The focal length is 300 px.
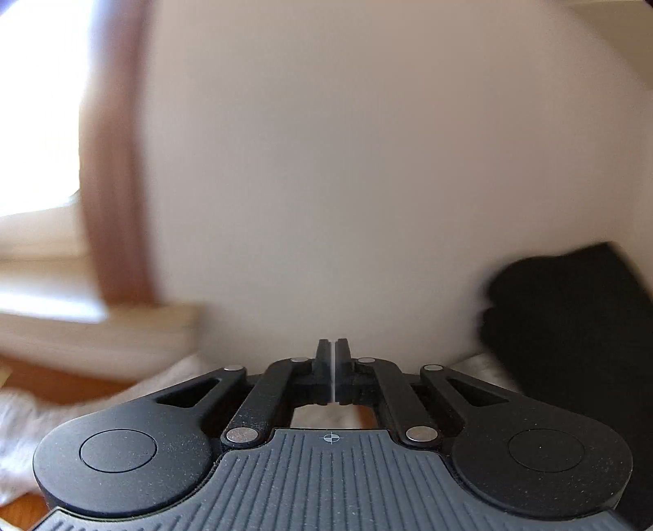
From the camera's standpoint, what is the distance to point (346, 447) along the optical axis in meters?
0.060

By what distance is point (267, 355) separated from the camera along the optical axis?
293mm

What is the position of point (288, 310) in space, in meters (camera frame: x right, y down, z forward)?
(-0.039, 0.029, 0.270)

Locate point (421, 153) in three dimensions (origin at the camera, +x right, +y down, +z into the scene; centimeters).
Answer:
(6.8, -9.6, 21.6)

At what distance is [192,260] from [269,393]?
190 mm

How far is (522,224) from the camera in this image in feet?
0.841

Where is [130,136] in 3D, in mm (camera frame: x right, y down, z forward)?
(-154, -108, 179)

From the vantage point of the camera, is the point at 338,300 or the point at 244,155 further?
the point at 338,300

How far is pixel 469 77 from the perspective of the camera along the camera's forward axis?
189 millimetres

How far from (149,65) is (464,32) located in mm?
244

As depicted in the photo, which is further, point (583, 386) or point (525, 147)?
point (525, 147)

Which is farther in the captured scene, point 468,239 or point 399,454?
point 468,239

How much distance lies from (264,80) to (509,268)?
267 mm

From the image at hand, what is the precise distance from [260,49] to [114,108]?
0.122 metres

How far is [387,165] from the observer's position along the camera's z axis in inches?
8.60

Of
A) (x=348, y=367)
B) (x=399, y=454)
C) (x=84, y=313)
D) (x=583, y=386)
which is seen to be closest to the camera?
(x=399, y=454)

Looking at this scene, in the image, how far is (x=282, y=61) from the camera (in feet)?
0.570

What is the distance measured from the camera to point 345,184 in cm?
22.2

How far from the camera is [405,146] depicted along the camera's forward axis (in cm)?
21.3

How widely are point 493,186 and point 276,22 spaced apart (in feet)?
0.723

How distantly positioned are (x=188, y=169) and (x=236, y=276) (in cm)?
9.6

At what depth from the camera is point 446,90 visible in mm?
194

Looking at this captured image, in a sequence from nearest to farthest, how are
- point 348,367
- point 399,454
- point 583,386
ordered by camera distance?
point 399,454
point 348,367
point 583,386
